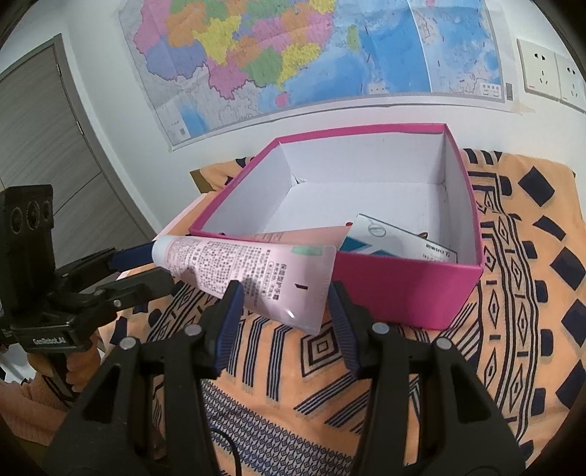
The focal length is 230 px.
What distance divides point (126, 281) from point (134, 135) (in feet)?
3.271

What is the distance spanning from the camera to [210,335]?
0.073 m

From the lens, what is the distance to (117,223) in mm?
1147

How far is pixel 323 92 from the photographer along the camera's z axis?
0.340 m

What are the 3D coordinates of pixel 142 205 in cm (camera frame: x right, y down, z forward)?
(-92.9, -15.6, 126.7)

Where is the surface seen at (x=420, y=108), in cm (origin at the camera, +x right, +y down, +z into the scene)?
(21.6, -19.2, 27.1)

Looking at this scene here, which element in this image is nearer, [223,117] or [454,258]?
[454,258]

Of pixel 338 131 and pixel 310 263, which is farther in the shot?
pixel 338 131

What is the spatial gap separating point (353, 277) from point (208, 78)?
0.527 m

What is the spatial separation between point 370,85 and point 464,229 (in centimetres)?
26.9

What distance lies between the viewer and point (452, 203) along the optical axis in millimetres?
228

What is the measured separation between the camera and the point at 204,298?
1.005 ft

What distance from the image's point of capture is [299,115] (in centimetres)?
39.9

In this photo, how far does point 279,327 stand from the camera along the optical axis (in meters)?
0.237

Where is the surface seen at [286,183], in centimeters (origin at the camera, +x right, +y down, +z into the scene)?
(0.4, -8.8, 42.5)

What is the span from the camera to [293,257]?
131mm

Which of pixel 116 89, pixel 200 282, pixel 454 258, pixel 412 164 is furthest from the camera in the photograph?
pixel 116 89

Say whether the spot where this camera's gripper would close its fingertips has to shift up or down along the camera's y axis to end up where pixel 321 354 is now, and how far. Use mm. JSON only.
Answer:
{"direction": "down", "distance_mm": 86}

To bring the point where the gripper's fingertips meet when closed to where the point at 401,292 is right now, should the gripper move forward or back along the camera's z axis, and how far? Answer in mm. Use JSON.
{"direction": "forward", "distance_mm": 20}

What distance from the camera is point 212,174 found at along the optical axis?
59.5 centimetres

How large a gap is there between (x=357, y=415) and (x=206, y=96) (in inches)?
25.43

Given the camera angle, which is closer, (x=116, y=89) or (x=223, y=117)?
(x=223, y=117)

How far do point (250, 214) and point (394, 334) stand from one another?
302 millimetres

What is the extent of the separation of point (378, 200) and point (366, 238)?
15.3 cm

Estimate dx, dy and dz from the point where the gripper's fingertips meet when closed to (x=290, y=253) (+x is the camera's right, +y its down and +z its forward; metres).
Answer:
(0.003, -0.022, 0.003)

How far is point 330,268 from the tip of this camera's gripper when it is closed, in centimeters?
2.9

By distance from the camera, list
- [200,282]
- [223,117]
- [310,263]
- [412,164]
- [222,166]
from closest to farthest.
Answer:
[310,263] < [200,282] < [412,164] < [223,117] < [222,166]
